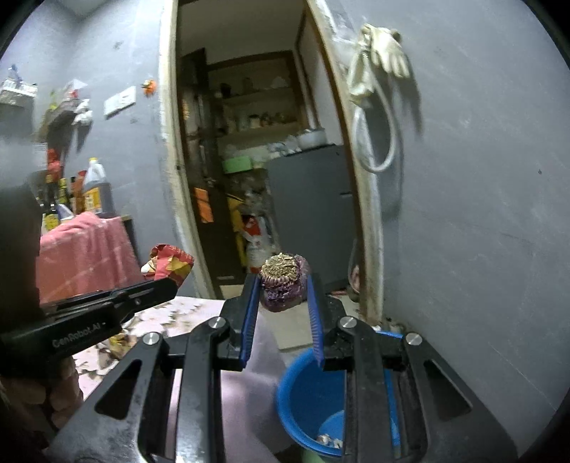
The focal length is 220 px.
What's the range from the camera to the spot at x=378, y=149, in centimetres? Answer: Around 73.4 cm.
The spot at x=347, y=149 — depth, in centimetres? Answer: Roughly 84.8 cm.
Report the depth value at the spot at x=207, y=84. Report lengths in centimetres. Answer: Approximately 141.0 cm.
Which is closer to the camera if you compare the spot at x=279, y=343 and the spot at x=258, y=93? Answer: Pretty sure it's the spot at x=279, y=343.
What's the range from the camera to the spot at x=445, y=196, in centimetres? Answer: The depth is 50.1 cm.
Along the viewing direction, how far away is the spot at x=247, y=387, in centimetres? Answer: Somewhere near 23.1 cm.
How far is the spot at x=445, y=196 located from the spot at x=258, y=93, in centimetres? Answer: Estimated: 190.9 cm.
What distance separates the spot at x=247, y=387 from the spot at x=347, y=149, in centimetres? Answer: Just about 87.8 cm.
